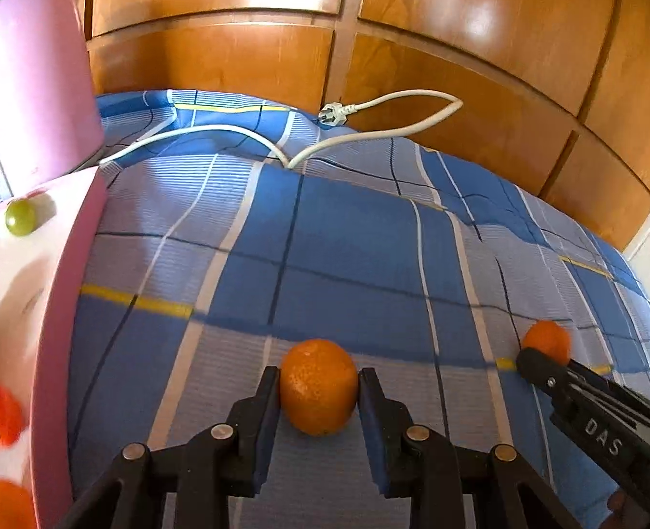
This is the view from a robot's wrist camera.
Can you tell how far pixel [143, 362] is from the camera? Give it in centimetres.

11.4 centimetres

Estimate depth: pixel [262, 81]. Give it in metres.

0.327 metres

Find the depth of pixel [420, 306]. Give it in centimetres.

17.9 centimetres

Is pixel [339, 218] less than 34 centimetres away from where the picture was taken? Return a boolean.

true

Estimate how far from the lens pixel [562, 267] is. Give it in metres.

0.256 metres

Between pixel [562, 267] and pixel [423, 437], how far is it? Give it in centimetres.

30.8 centimetres

